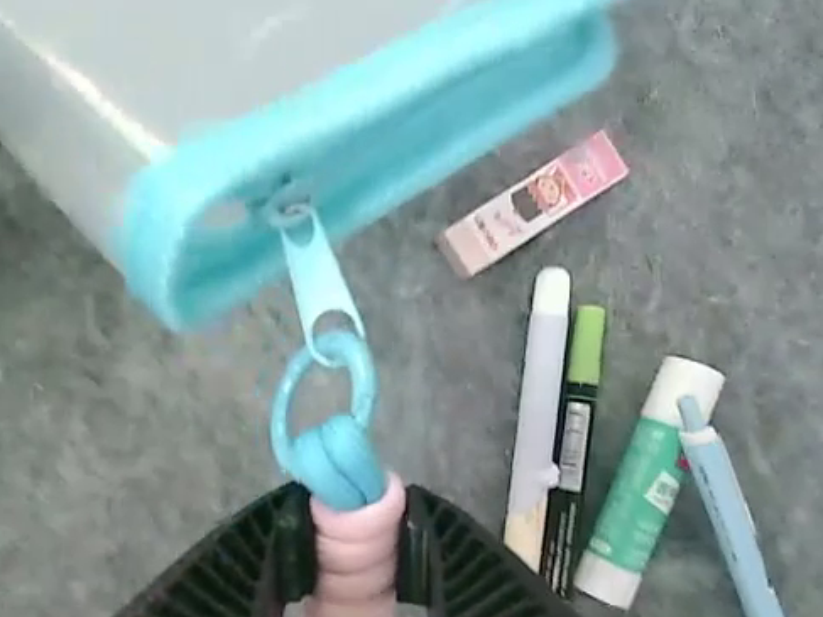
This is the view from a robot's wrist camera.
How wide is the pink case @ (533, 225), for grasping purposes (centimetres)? ~1.6 cm
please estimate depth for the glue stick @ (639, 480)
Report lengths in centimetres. ~24.2 cm
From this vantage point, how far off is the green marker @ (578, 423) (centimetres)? ~24.7 cm
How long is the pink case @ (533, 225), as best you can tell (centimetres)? ~6.2 cm
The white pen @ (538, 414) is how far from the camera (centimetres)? ~24.3 cm
